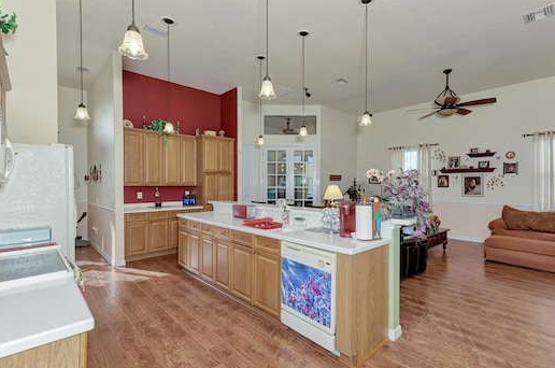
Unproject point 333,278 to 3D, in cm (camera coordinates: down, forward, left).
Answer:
(73, 219, -45)

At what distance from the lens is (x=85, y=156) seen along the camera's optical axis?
651 centimetres

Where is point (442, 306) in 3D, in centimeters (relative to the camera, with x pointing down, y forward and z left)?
(139, 312, -189)

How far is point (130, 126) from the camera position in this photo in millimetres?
5186

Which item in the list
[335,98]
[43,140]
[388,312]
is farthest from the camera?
[335,98]

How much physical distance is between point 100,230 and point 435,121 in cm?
779

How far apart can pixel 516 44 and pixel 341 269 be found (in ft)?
14.4

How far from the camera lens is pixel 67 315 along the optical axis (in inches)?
44.6

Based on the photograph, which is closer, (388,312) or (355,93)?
(388,312)

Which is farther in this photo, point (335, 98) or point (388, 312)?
point (335, 98)

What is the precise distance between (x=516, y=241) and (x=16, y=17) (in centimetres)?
732

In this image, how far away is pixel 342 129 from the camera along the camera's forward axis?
8.10 meters

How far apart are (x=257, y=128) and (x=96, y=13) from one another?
4.13 metres

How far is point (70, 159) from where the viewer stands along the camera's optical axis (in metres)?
2.69

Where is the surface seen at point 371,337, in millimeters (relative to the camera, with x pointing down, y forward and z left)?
(1254, 2279, -778)

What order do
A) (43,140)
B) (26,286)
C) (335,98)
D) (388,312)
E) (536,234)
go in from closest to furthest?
(26,286) → (388,312) → (43,140) → (536,234) → (335,98)

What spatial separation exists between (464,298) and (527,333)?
80cm

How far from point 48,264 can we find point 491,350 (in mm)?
3314

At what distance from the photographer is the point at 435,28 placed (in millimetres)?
3556

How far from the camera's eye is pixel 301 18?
350 cm

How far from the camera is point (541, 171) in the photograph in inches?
206

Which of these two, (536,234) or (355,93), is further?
(355,93)

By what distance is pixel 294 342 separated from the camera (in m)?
2.50
